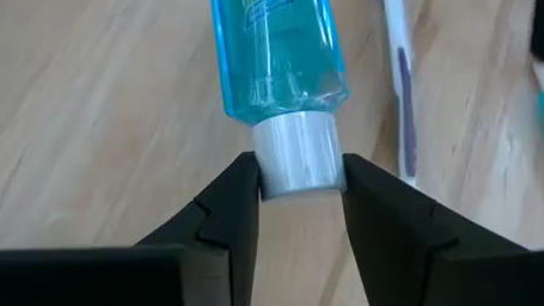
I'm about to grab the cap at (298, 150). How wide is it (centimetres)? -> 2.1 centimetres
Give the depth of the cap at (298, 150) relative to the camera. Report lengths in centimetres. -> 9.4 centimetres
